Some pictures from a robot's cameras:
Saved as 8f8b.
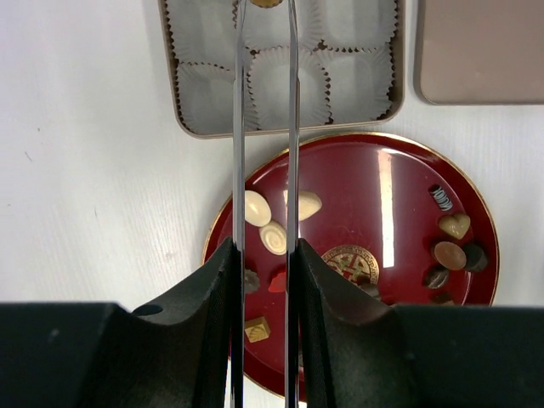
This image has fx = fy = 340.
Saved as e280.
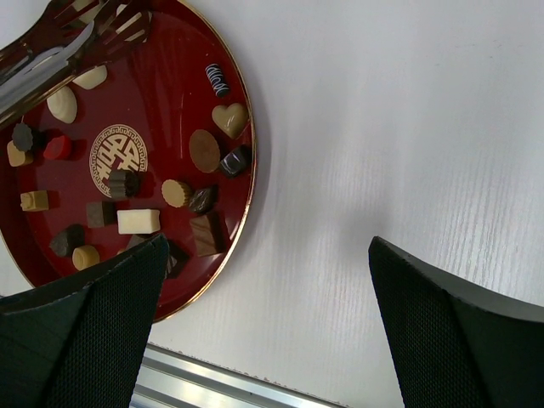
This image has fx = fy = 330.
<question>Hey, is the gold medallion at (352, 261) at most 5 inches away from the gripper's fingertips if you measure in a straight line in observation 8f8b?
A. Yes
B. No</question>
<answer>B. No</answer>
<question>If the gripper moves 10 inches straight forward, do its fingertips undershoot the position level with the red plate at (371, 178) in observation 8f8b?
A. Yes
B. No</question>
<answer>B. No</answer>
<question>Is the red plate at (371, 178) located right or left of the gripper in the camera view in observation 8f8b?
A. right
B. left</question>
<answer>A. right</answer>
